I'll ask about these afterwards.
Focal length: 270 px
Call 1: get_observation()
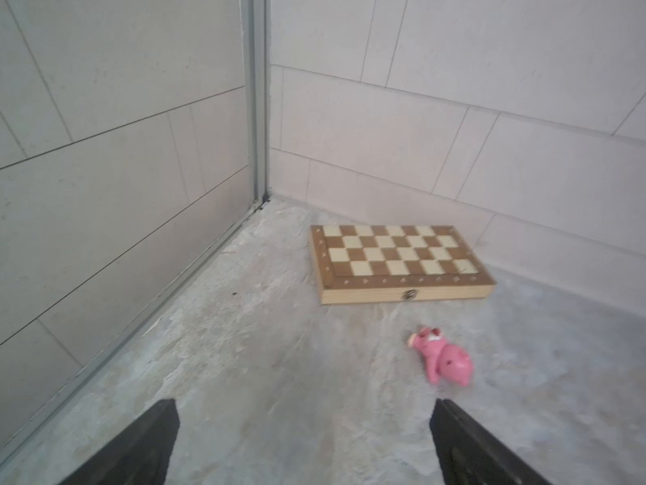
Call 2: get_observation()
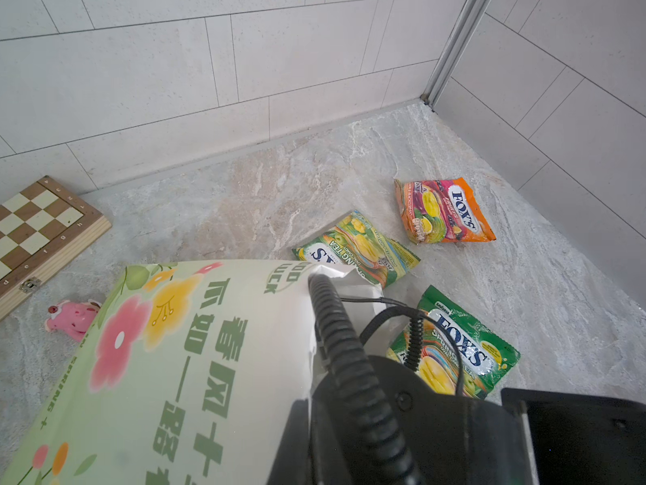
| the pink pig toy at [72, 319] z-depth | 29.9 centimeters |
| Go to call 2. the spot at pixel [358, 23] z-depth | 51.9 centimeters |
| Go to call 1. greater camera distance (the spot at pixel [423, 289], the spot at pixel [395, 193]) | the spot at pixel [395, 193] |
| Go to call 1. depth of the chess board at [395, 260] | 38.3 centimeters |
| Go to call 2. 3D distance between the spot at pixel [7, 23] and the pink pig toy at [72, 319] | 31.0 centimeters |
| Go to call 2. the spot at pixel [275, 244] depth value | 43.7 centimeters |
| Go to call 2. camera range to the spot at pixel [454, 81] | 71.8 centimeters |
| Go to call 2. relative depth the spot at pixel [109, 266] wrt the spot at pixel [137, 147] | -7.8 centimeters |
